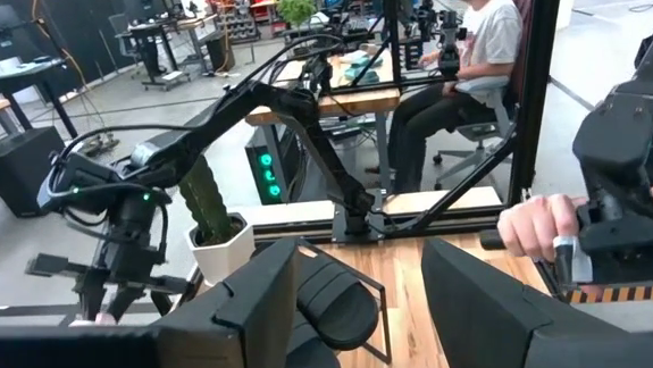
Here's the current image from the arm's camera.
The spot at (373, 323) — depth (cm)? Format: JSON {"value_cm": 49.2}
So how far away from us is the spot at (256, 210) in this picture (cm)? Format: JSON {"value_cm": 107.6}
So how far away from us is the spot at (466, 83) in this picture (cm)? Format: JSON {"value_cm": 186.7}
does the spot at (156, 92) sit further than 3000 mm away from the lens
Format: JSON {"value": true}
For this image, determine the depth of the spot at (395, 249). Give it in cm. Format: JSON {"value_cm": 85.5}
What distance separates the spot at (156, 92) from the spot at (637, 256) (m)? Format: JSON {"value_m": 6.376}
